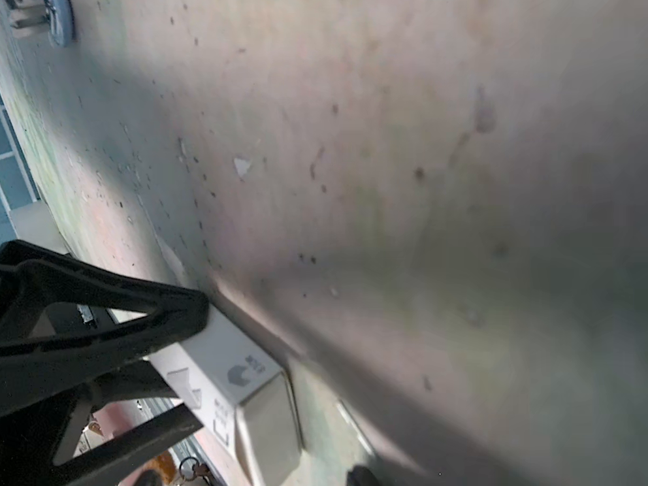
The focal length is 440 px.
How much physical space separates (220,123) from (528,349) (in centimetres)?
6.7

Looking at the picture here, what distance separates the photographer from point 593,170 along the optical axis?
1.73 inches

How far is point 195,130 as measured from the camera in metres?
0.102

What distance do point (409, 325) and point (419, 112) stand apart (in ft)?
0.099

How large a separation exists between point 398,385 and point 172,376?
0.074m

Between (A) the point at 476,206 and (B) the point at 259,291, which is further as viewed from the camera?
(B) the point at 259,291

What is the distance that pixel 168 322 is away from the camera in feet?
0.387

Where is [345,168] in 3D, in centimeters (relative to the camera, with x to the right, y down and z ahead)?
(0.3, -1.0, 6.8)

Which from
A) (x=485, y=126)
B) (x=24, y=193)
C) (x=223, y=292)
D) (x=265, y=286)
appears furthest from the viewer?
(x=24, y=193)

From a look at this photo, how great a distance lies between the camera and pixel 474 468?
7.0 cm

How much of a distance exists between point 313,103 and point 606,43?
0.121 ft

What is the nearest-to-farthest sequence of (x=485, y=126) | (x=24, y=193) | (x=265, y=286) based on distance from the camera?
(x=485, y=126) < (x=265, y=286) < (x=24, y=193)

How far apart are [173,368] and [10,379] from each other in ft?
0.138

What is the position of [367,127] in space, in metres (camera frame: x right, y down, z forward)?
(0.005, -0.015, 0.061)

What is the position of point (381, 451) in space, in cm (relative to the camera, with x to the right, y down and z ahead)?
(1.0, 3.8, 9.0)

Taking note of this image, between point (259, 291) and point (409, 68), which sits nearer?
point (409, 68)

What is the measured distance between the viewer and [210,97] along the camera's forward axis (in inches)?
3.57

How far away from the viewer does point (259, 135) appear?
8.2 cm

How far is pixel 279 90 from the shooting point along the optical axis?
72mm

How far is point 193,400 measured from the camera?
0.388 feet

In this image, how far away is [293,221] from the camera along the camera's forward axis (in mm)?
84

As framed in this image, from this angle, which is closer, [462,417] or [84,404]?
[462,417]
